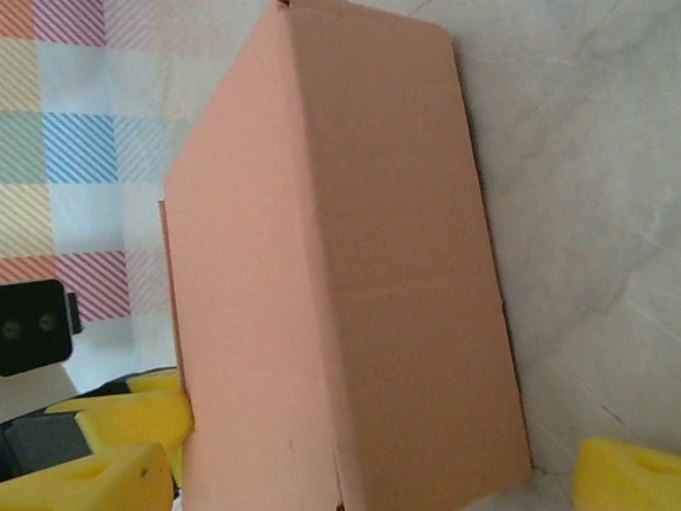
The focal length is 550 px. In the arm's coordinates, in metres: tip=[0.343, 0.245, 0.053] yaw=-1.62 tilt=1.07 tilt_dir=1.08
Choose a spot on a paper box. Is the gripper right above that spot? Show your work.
Paper box: at (345, 345)
Going straight down, the gripper lands at: (410, 457)
Gap right in the picture ~ -0.008 m
Gap up in the picture ~ 0.020 m
Picture right, in the arm's axes = (cos(yaw), sin(yaw)) = (cos(-1.62), sin(-1.62)) = (-0.049, -0.999)
Picture up, in the arm's axes = (-sin(yaw), cos(yaw)) = (0.999, -0.049)
Move = gap right * picture right + gap up * picture up = -0.008 * (-0.049, -0.999) + 0.020 * (0.999, -0.049) = (0.020, 0.007) m
Target = tip + move = (0.343, 0.245) + (0.020, 0.007) = (0.363, 0.252) m
Length of the move = sqrt(0.020**2 + 0.007**2) = 0.021 m
Lined up (within 0.02 m)? 0.021 >= 0.02, so no
